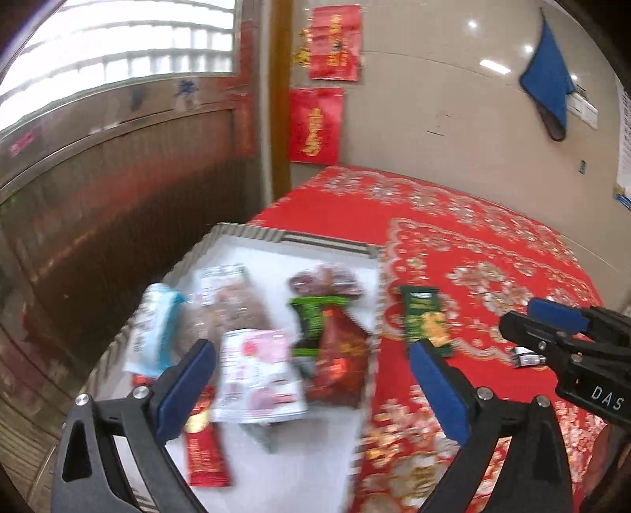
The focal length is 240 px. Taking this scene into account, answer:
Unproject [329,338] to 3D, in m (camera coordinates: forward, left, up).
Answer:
(0.177, -0.013, -0.050)

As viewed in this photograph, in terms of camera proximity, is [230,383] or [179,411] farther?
[230,383]

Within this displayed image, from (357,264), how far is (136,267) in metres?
0.429

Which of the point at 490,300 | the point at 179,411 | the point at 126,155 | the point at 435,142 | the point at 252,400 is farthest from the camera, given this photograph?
the point at 435,142

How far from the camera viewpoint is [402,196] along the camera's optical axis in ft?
1.695

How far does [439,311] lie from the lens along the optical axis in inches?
9.34

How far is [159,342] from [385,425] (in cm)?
18.3

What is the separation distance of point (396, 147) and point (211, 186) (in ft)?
1.743

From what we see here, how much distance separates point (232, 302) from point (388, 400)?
16.0cm

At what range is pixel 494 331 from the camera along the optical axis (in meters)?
0.224

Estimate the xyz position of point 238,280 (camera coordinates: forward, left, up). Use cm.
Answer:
(24.2, 7.5, -0.9)

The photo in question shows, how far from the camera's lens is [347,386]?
0.155 m

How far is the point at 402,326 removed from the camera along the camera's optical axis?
0.772ft

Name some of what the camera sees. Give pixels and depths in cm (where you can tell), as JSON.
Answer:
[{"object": "red packet", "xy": [339, 355], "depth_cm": 16.7}, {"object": "blue cloth", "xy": [548, 83]}, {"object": "pink-and-white packet", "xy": [256, 375], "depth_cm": 14.8}, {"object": "red floral tablecloth", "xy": [473, 245], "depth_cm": 37.0}, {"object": "white tray", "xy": [252, 231], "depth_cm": 31.3}]

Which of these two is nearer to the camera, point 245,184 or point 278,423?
point 278,423

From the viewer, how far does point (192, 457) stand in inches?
4.77

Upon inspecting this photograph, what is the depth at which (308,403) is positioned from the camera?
0.165 metres

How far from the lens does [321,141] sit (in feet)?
2.207
